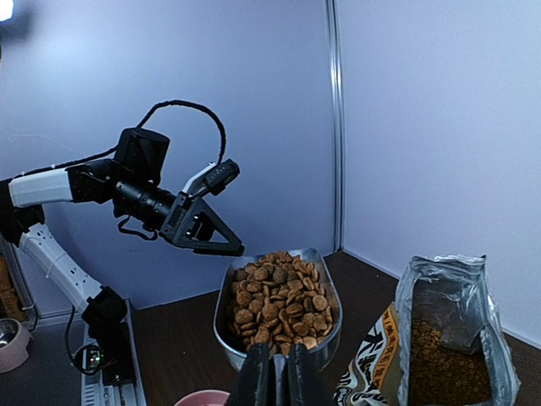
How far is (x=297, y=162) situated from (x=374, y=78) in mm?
349

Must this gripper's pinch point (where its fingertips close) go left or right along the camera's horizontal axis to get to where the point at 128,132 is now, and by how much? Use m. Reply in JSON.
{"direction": "left", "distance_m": 0.203}

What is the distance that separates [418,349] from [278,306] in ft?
0.899

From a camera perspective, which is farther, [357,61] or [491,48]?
[357,61]

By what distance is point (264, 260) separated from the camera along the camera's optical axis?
15.7 centimetres

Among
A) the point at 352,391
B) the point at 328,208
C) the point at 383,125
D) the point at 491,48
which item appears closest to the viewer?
the point at 352,391

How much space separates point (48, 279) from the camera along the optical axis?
0.571 meters

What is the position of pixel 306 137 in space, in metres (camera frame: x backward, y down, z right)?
(-0.871, -0.197, 0.098)

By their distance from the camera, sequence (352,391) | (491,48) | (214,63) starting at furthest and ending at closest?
(214,63) > (491,48) > (352,391)

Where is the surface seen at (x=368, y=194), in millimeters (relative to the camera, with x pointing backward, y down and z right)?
(-864, -19, 294)

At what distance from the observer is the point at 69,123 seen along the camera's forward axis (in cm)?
53.7

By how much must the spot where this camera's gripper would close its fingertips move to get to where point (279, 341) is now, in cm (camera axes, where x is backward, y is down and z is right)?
(-1.4, 0.2, 0.0)

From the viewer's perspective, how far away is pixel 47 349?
45.7cm

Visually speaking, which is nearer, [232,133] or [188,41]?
[188,41]

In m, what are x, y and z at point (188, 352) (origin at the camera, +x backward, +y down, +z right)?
(-0.524, 0.315, -0.179)

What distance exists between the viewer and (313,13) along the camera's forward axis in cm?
78.3

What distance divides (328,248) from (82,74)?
0.925 meters

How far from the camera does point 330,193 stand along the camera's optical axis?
965 millimetres

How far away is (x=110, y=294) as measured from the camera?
1.568 ft

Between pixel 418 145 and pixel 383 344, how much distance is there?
576mm

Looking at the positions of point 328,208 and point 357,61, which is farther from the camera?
point 328,208

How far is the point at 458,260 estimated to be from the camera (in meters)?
0.236

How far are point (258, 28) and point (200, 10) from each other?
17.2 centimetres

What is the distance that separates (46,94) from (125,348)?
1.976 feet

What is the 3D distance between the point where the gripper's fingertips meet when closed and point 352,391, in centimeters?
23.6

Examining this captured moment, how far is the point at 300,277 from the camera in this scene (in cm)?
14.3

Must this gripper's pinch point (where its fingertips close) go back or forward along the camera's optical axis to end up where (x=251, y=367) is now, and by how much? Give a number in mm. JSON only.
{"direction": "back", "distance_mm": 18}
